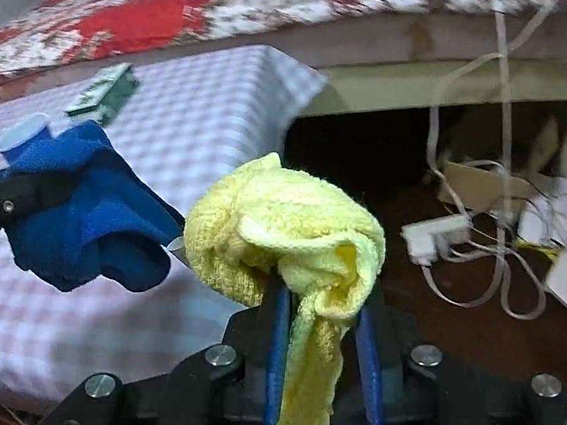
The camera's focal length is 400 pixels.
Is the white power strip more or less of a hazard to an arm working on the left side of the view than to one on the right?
less
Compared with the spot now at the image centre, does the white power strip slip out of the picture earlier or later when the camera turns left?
earlier
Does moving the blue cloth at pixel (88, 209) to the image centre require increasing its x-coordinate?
yes
